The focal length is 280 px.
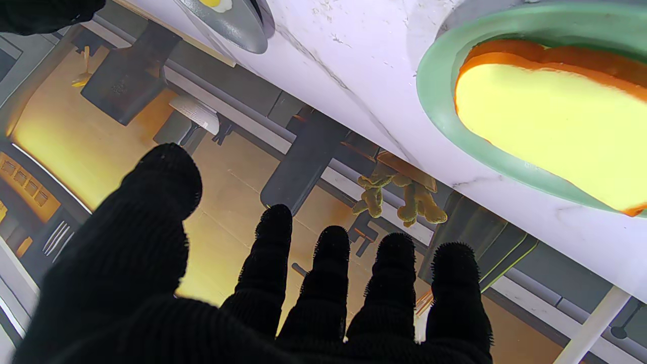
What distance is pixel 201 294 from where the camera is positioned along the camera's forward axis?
0.58m

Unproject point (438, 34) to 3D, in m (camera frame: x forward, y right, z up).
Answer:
(0.181, 0.083, 0.102)

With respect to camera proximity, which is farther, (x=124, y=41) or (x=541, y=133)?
(x=124, y=41)

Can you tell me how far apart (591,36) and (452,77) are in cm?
7.9

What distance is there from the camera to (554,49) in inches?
5.16

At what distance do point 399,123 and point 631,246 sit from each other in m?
0.26

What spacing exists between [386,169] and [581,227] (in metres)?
0.27

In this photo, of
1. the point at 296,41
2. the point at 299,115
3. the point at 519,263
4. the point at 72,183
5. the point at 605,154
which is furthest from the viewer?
the point at 72,183

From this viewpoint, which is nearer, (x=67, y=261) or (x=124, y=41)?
(x=67, y=261)

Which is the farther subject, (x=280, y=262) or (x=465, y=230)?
(x=465, y=230)

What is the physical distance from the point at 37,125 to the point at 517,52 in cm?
104.4

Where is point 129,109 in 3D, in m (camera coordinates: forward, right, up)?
(0.684, -0.457, 0.197)

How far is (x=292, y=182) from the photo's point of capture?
56.4 cm

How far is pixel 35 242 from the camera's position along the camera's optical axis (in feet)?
2.23

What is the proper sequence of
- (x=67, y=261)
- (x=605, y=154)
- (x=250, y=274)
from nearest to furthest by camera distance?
(x=67, y=261), (x=250, y=274), (x=605, y=154)

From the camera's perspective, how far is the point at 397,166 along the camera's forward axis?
0.49 metres

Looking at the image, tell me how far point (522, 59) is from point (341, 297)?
0.479ft

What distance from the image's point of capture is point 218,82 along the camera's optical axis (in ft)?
2.11

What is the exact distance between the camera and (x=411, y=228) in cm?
48.6

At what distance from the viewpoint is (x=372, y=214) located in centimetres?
51.1

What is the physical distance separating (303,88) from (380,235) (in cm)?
29.7

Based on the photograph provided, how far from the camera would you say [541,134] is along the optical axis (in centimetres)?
17.2

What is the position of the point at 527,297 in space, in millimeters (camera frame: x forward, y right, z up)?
(415, 326, -165)
